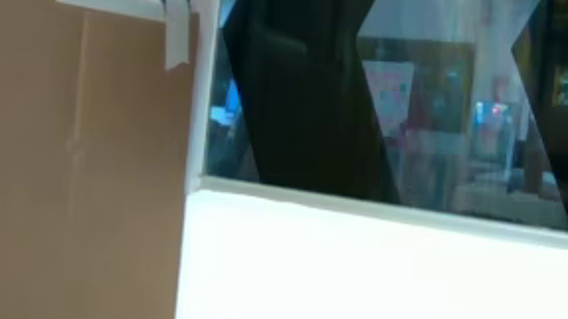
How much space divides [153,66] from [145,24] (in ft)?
0.173

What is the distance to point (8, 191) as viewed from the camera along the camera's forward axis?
2.101 feet

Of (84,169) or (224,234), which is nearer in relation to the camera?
(84,169)

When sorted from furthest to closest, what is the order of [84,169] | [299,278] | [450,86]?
[299,278], [450,86], [84,169]

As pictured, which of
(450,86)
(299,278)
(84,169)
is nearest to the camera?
(84,169)

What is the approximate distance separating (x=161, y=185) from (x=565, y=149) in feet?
1.652

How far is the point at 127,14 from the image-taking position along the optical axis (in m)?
0.758

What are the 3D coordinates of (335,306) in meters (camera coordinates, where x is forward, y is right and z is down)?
(0.834, 0.067, 0.188)

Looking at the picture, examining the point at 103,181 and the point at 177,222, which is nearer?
the point at 103,181

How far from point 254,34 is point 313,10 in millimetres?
94

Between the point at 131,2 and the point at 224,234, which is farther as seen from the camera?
the point at 224,234

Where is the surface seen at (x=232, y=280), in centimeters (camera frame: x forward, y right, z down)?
(89.3, -6.9, 16.4)

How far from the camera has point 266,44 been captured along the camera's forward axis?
0.890 meters

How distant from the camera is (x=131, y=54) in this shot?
0.773m

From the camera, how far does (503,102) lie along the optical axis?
0.755 m

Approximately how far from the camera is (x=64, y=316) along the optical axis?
72.7 cm

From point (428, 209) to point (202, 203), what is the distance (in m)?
0.314

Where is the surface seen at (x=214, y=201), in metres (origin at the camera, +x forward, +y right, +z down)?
(0.904, -0.095, 0.057)

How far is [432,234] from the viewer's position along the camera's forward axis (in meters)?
0.780

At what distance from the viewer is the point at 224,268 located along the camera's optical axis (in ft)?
2.947

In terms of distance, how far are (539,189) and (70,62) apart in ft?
1.794

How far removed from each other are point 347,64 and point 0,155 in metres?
0.429

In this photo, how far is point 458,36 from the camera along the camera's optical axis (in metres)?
0.775
